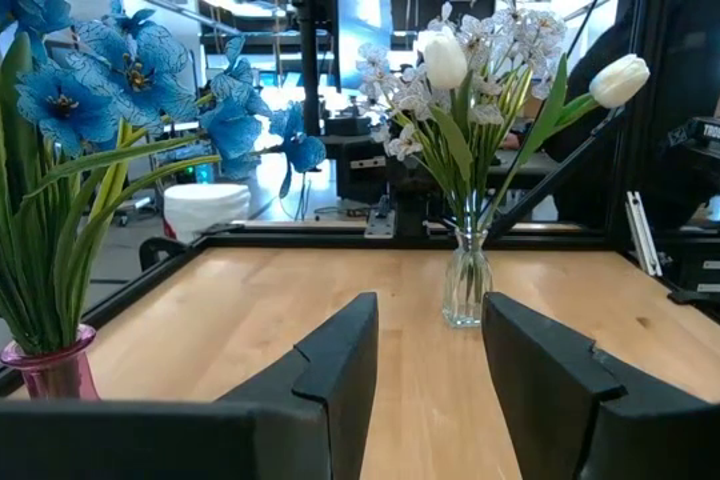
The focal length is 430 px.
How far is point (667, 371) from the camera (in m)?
0.419
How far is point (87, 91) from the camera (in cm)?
13.6
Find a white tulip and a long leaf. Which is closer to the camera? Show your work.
White tulip: pixel (619, 82), depth: about 35.4 cm
Long leaf: pixel (450, 131), depth: about 40.1 cm
Compare the depths: 35.4 < 40.1
Closer to the camera: white tulip
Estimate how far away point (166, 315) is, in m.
0.524
